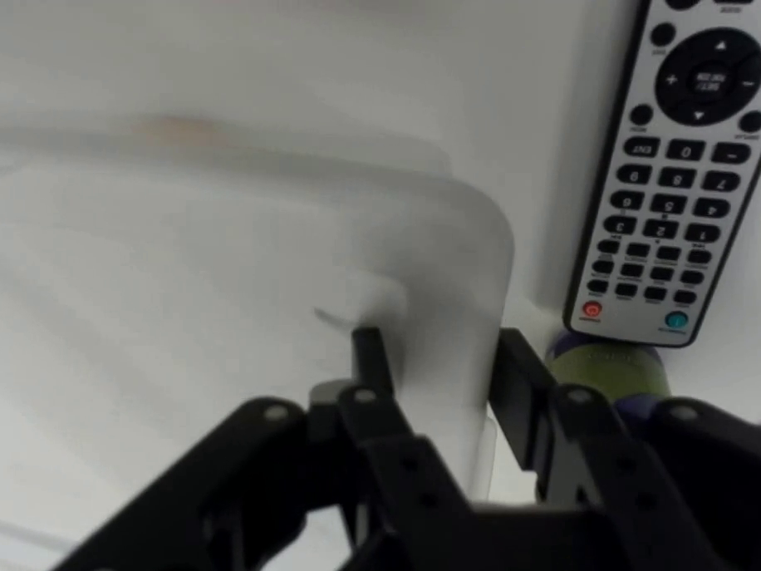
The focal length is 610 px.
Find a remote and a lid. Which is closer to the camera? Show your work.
Remote: pixel (692, 167), depth: about 21.4 cm
Lid: pixel (120, 291), depth: about 17.9 cm
Depths: 17.9 < 21.4
Closer: lid
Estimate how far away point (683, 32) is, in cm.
19.3
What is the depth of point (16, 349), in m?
0.210
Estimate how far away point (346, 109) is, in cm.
25.3
